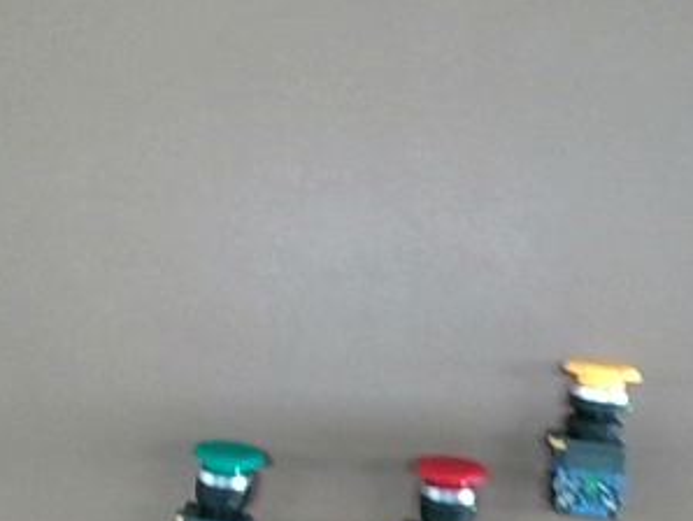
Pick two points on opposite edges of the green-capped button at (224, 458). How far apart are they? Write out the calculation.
True span ≈ 3.6 cm
Endpoints: (196, 458), (266, 458)
Apparent span = 266 − 196 = 70 px
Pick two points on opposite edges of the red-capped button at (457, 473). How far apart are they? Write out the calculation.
True span ≈ 3.9 cm
Endpoints: (414, 467), (488, 478)
Apparent span = √((488 − 414)² + (478 − 467)²) = 75 px
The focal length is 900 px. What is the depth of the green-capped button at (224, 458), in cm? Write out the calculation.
Depth = focal length × true span / apparent span = 900 × 3.6 / 70 = 46.3 cm
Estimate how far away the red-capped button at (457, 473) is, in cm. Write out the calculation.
Depth = focal length × true span / apparent span = 900 × 3.9 / 75 = 46.8 cm
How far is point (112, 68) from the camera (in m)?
0.492
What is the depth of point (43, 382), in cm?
50.5
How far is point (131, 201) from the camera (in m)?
0.496
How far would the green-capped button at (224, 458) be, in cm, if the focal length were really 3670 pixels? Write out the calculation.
Depth = focal length × true span / apparent span = 3670 × 3.6 / 70 = 188.7 cm
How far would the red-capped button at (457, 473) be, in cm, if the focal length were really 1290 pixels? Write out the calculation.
Depth = focal length × true span / apparent span = 1290 × 3.9 / 75 = 67.1 cm
